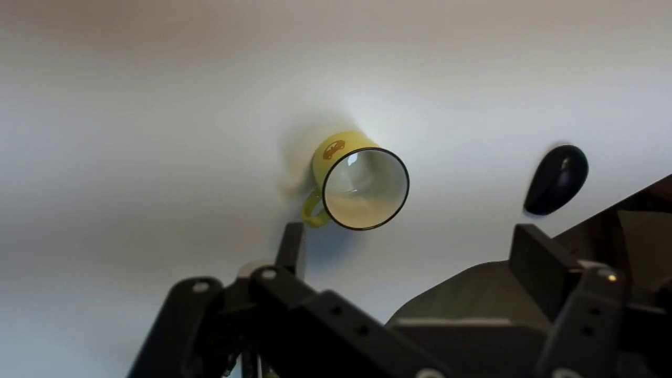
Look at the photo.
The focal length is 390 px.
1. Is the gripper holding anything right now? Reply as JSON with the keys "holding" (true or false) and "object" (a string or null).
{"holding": false, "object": null}
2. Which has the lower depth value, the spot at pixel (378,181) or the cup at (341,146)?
the cup at (341,146)
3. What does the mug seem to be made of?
It looks like enamel-coated metal.
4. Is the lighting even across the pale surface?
No, some parts of the surface are brighter while others are in soft shadow.
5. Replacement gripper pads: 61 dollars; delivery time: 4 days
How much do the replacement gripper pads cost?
The replacement gripper pads cost 61 dollars.
